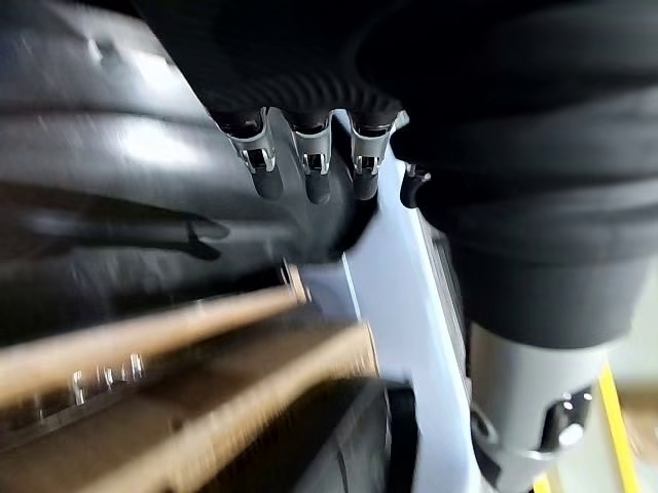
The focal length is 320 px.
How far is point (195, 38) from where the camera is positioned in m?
0.07

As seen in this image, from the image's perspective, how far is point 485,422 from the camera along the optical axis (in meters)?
0.08

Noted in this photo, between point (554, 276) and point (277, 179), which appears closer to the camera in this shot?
point (554, 276)

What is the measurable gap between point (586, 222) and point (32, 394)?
18.8cm

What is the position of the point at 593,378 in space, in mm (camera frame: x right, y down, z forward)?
(53, 24, 67)

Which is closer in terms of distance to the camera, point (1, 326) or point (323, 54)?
point (323, 54)

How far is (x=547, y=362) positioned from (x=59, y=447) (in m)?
0.16

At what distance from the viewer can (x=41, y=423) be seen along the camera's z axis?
13.3 cm

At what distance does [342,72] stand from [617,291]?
2.59 inches

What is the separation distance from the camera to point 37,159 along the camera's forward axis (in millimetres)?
166

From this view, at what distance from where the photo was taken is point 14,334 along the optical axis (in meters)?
0.15

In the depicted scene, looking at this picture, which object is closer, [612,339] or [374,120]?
[612,339]

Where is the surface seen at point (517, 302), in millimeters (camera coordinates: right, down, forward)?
(36, 7, 64)

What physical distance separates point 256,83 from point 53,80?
6.96 inches

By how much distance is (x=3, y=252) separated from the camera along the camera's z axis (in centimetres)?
15.3

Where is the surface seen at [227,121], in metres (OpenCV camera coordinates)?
(-0.040, -0.052, 0.118)

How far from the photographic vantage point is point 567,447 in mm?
77

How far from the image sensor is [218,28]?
6.3cm

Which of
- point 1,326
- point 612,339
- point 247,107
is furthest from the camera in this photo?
point 1,326

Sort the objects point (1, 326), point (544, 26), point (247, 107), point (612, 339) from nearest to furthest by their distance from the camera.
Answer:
point (544, 26) < point (612, 339) < point (247, 107) < point (1, 326)

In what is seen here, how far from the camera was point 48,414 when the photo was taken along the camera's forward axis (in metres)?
0.14
